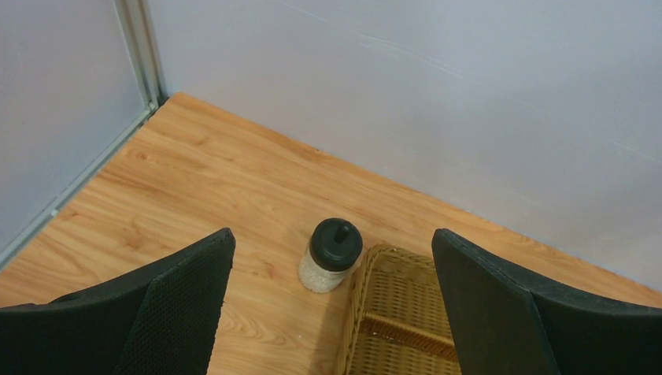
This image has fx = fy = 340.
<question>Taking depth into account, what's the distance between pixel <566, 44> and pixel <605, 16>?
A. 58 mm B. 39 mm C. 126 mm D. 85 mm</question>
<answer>B.</answer>
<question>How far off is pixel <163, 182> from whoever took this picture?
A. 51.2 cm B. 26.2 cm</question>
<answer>A.</answer>
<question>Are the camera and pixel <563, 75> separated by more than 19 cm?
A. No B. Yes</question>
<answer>B.</answer>
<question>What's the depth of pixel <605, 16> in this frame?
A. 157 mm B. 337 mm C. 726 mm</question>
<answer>B.</answer>
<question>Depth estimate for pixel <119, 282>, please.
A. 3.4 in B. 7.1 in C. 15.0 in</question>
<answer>A.</answer>
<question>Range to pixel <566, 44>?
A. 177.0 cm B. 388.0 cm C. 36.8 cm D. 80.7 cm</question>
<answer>C.</answer>
